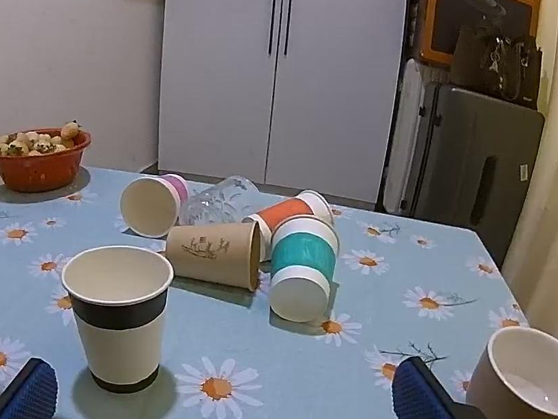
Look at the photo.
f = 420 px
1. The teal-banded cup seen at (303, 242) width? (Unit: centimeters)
approx. 5.8cm
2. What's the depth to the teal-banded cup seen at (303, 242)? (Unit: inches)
approx. 15.5in
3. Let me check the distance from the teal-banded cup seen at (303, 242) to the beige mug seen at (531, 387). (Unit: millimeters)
approx. 256mm
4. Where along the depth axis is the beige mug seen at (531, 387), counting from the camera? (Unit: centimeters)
approx. 27.0cm
